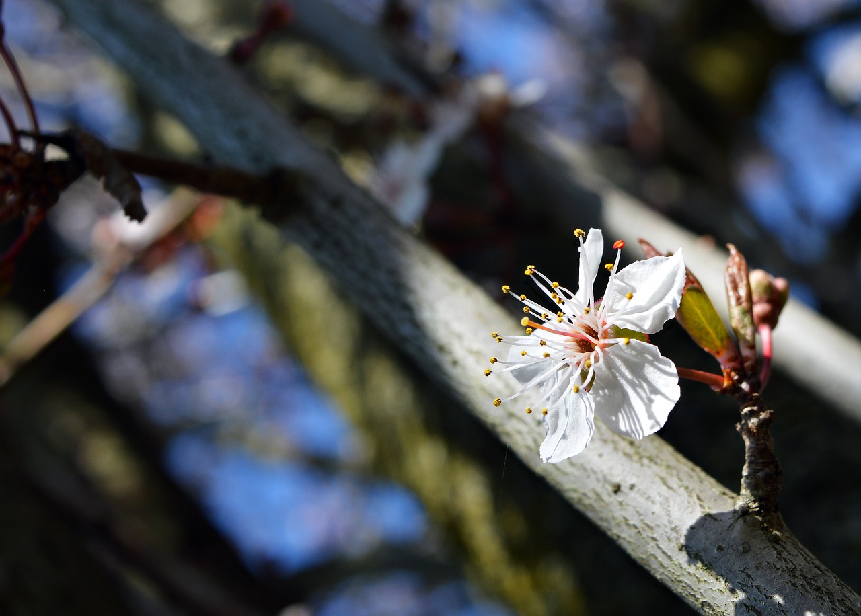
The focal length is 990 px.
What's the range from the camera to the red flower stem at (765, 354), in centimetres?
11 centimetres.
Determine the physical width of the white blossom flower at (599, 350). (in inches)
1 inch.
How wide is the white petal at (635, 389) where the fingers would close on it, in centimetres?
1 centimetre.
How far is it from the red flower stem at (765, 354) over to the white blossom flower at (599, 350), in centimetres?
2 centimetres.
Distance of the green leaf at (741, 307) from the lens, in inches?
4 inches.
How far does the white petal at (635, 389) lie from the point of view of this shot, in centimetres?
10 centimetres.
